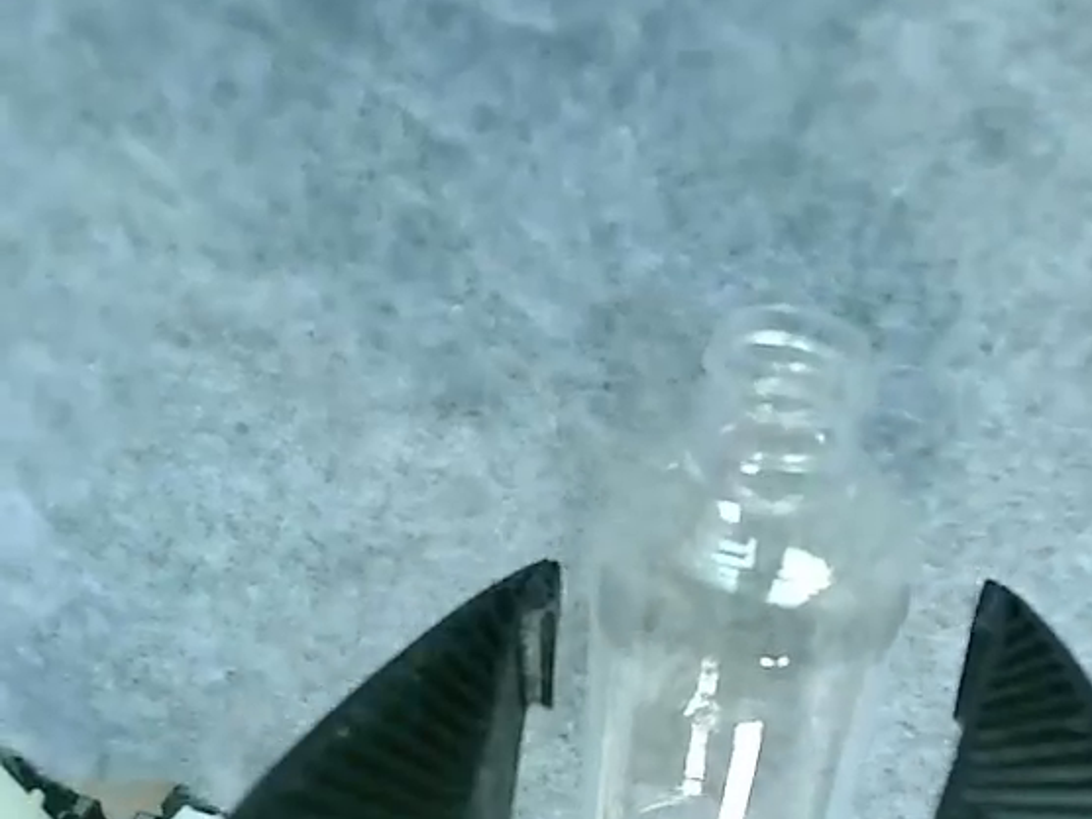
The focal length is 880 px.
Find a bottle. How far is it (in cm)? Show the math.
Location: (749, 603)
Endpoints: (589, 602), (906, 604)
Size in the image = √((906 − 589)² + (604 − 602)²) = 317 px
Physical size ≈ 5.0 cm
Distance from the camera = focal length × physical size ÷ size in the image = 880 × 5.0 ÷ 317 = 13.9 cm
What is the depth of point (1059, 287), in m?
0.113
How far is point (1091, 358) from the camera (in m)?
0.117
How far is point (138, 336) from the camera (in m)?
0.138
